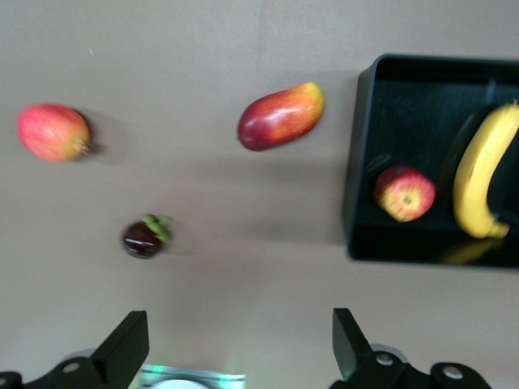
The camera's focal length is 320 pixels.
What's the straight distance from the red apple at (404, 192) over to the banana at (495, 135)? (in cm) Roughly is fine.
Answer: 14 centimeters
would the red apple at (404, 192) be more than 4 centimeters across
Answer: Yep
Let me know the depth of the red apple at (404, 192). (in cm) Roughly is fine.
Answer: 40 centimeters
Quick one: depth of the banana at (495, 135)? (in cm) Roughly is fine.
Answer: 39 centimeters
